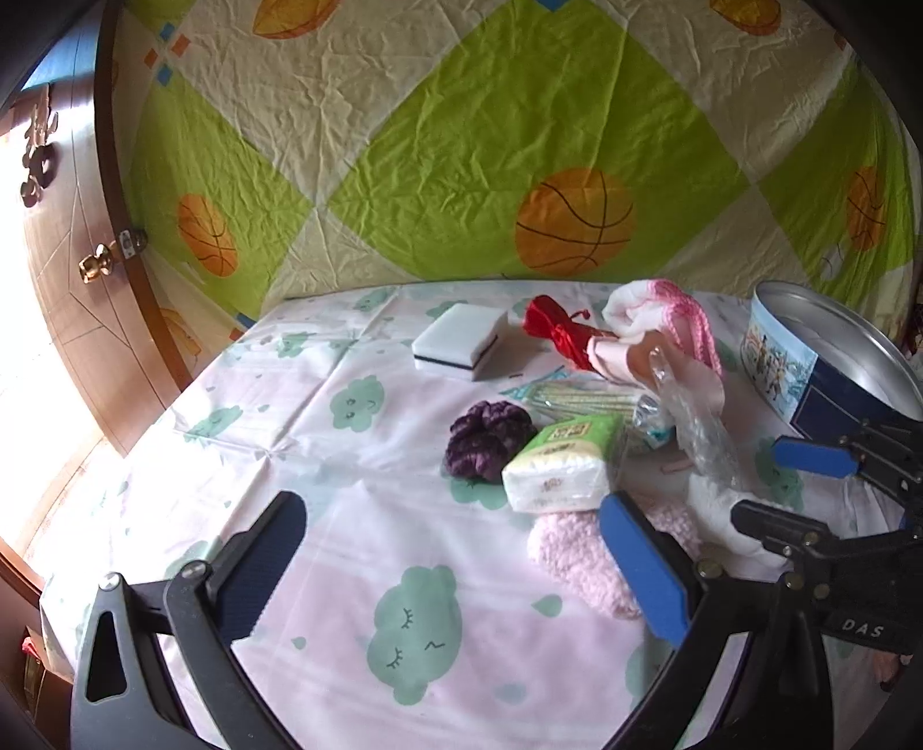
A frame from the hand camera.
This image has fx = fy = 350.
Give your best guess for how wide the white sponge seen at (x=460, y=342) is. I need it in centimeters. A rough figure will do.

around 7 cm

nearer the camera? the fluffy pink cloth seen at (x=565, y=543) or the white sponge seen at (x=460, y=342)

the fluffy pink cloth

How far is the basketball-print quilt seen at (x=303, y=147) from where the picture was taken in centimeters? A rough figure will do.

around 33 cm

